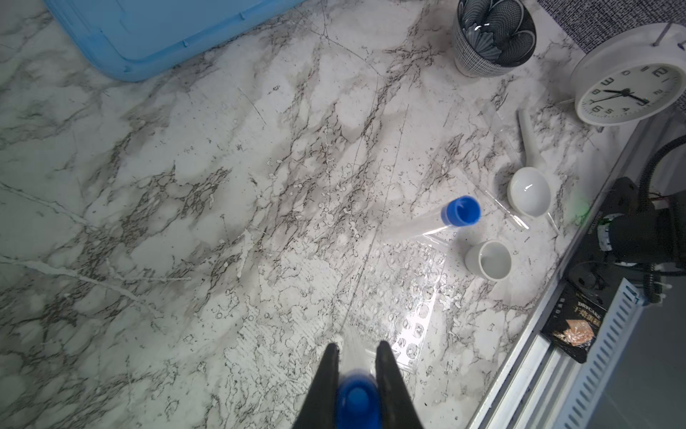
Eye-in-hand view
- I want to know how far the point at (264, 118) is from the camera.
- approximately 28.8 centimeters
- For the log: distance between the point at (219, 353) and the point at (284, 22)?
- approximately 37.7 centimeters
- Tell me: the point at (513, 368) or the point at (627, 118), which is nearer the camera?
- the point at (513, 368)
